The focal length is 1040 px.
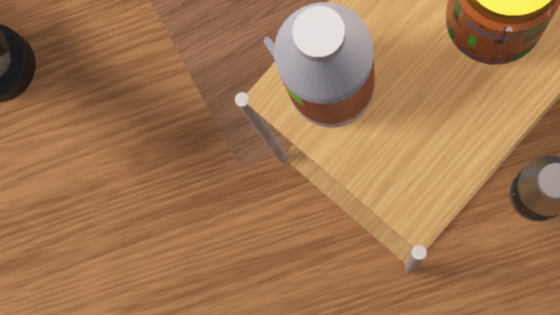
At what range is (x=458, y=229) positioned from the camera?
1017 millimetres

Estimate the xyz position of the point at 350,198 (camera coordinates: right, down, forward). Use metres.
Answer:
(0.069, 0.040, 1.025)

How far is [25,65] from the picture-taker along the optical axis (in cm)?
105.4

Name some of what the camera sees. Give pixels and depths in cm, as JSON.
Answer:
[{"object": "bottle", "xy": [545, 188], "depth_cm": 90.4}]

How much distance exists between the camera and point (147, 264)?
1.04m

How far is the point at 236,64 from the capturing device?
106.3cm

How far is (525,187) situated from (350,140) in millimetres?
262

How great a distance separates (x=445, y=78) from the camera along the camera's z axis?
736 mm

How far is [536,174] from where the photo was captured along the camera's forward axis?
3.027 ft

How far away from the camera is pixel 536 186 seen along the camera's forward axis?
92.0cm

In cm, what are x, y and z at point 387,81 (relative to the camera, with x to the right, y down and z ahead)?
(7.6, -5.3, 74.0)

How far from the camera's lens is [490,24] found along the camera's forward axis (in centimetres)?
64.1
